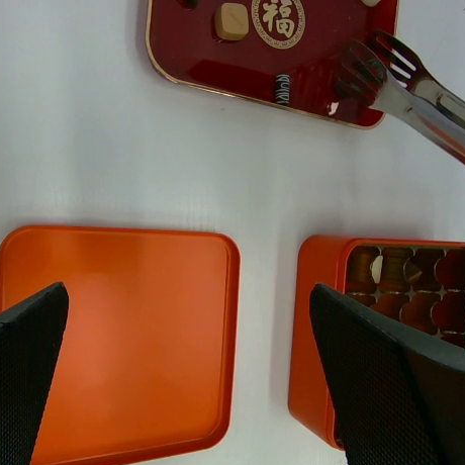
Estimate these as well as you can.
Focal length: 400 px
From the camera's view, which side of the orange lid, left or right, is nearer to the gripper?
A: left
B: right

B

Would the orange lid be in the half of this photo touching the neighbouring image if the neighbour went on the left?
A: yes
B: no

A

